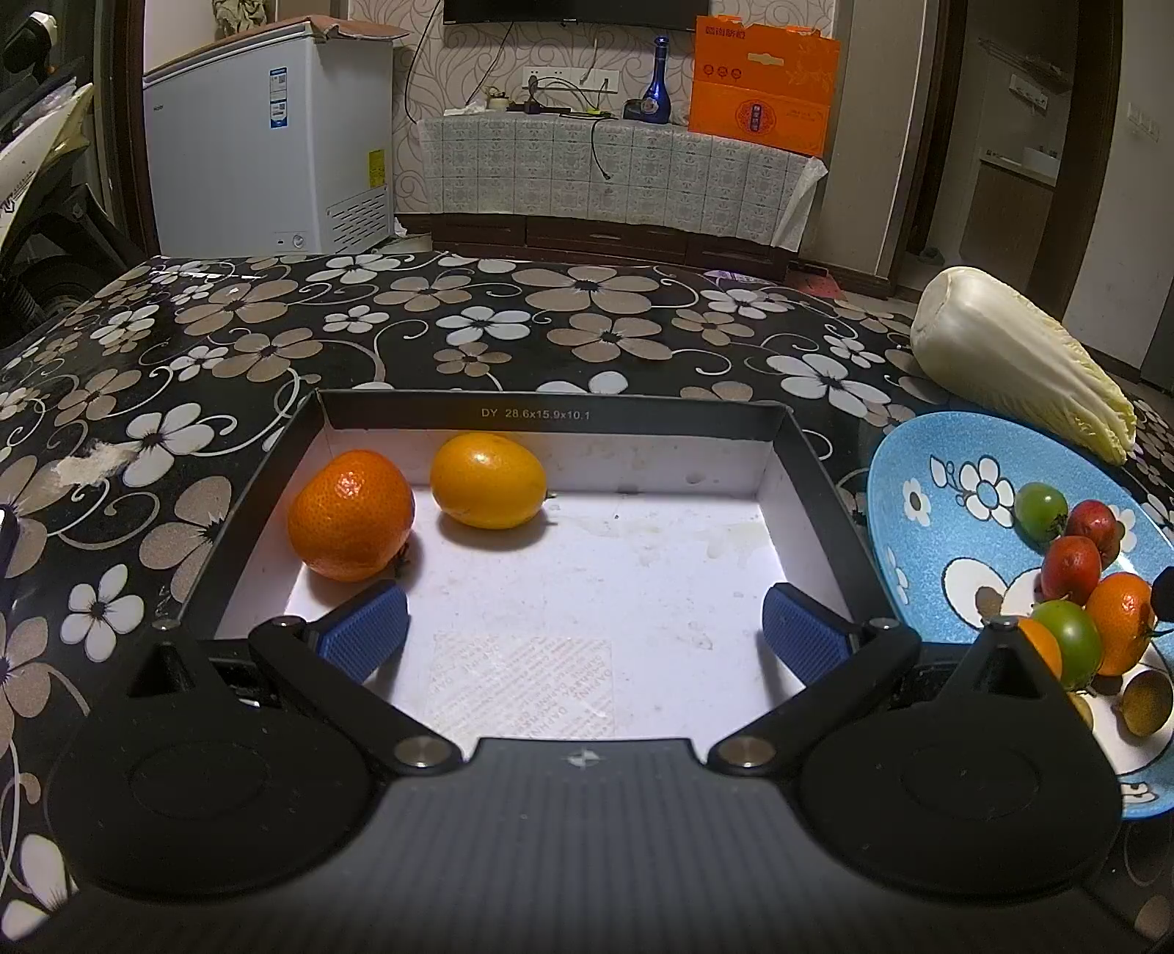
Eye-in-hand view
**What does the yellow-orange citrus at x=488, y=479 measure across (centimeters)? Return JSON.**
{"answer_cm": 3.8}

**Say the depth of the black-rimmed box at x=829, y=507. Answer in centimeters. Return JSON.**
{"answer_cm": 15.5}

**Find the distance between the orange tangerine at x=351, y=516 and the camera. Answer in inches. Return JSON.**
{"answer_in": 5.6}

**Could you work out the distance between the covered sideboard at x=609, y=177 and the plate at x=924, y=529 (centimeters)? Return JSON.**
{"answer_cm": 152.0}

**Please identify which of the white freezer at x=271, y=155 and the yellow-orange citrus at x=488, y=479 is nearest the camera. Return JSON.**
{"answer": "yellow-orange citrus"}

